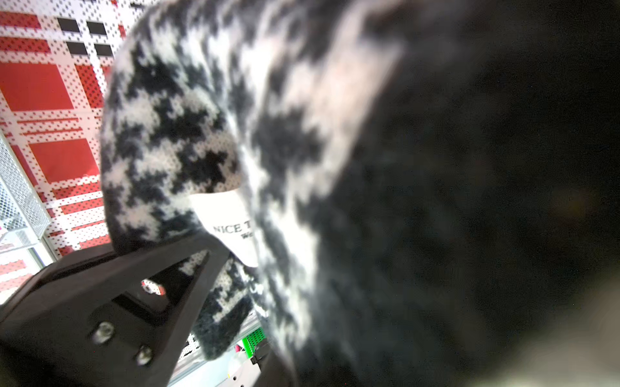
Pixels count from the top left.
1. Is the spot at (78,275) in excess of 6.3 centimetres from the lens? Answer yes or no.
Yes
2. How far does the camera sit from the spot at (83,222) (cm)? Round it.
45 centimetres
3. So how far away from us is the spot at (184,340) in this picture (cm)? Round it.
12 centimetres
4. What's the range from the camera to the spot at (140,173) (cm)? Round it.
10 centimetres
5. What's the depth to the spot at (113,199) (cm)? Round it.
11 centimetres
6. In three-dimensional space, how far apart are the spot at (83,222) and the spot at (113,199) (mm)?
504 millimetres
